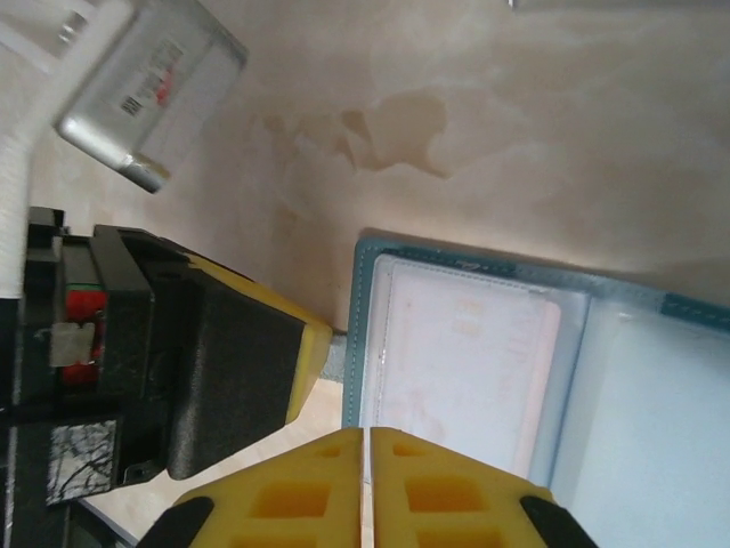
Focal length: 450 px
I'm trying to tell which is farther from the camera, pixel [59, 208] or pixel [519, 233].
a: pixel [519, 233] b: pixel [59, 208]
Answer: b
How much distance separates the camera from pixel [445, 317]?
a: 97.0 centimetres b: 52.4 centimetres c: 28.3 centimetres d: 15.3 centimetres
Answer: d
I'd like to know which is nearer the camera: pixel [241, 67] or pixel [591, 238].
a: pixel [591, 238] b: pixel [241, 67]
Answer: b
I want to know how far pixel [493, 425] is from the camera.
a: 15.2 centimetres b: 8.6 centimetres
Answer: a
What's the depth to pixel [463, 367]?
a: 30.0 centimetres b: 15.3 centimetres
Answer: b
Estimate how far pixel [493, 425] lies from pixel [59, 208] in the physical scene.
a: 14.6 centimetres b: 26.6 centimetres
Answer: b
